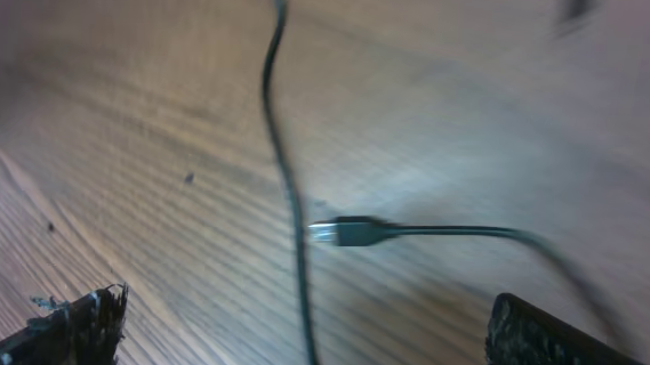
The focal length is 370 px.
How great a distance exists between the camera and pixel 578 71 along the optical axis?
19.9 centimetres

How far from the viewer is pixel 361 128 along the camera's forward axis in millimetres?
224

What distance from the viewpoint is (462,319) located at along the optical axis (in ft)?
0.65

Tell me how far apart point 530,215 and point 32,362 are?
207 millimetres

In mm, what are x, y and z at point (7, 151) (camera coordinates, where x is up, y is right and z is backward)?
(26, -263, -293)

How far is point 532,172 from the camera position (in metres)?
0.20

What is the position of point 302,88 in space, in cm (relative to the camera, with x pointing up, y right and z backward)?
(6.1, -1.5, -23.7)

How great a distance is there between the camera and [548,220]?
19.4 centimetres

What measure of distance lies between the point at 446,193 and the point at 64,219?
271mm

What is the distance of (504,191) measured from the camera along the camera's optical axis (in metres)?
0.20

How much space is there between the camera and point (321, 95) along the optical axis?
0.23 m

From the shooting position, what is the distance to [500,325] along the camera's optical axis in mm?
94

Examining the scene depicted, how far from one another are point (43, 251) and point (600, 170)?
36.6 centimetres

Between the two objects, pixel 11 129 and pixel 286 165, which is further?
pixel 11 129

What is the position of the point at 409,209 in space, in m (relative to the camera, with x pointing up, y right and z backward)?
(-0.015, 0.047, -0.211)

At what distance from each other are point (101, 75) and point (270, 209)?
0.18 meters

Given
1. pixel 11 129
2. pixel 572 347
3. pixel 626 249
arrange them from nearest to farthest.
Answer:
pixel 572 347 → pixel 626 249 → pixel 11 129

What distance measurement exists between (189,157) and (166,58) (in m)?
0.08

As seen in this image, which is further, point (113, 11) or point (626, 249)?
point (113, 11)

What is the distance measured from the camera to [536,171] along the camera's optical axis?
0.20m

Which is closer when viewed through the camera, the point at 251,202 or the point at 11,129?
the point at 251,202

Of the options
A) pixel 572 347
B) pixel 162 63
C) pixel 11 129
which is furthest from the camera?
pixel 11 129

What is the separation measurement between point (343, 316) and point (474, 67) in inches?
6.31
